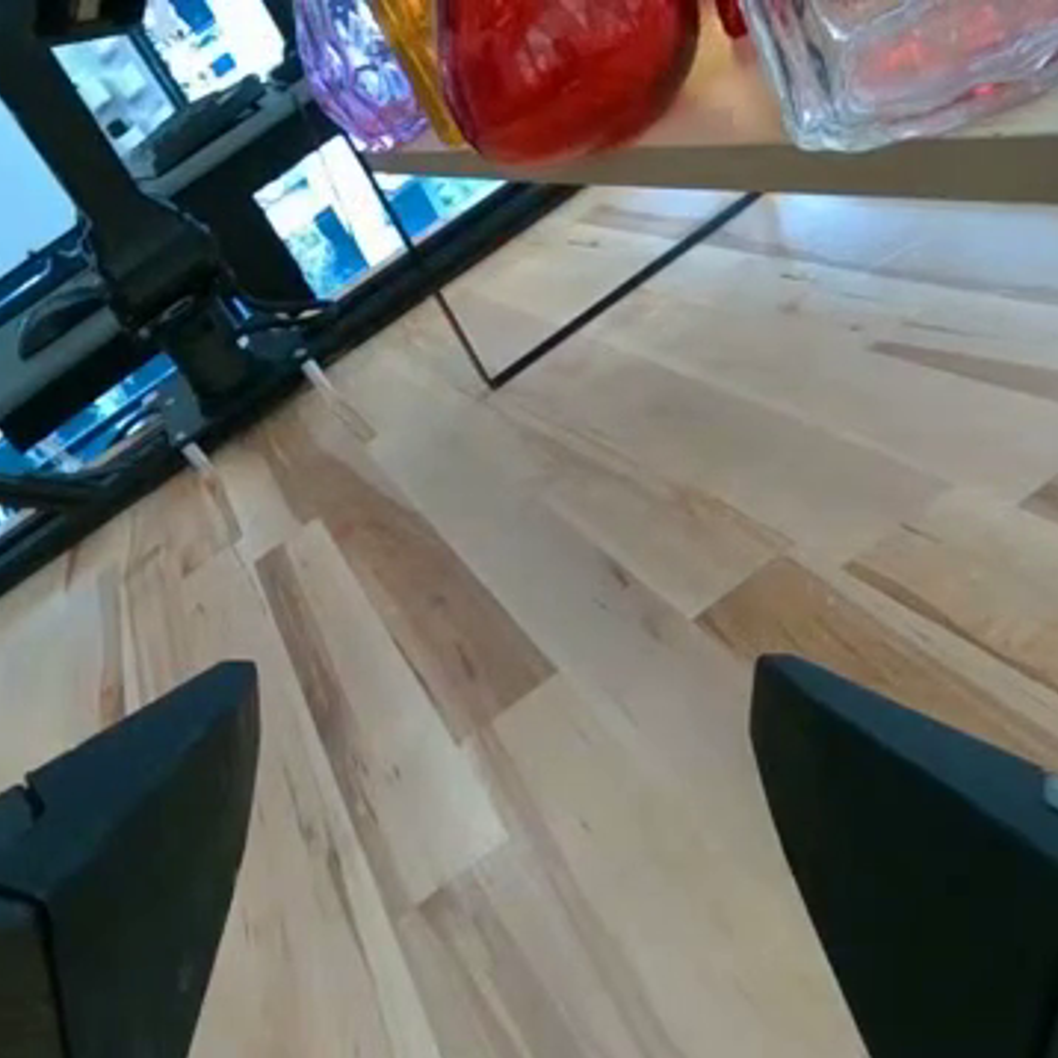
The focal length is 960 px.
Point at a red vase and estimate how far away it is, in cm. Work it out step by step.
Pixel: (562, 69)
Edges: (444, 81), (681, 81)
Size in pixels = 681 - 444 = 237 px
True size ≈ 6.2 cm
Depth = focal length × true size / size in pixels = 960 × 6.2 / 237 = 25.1 cm
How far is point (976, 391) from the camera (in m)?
0.330
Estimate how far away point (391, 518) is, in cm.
48.6
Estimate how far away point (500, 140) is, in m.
0.259
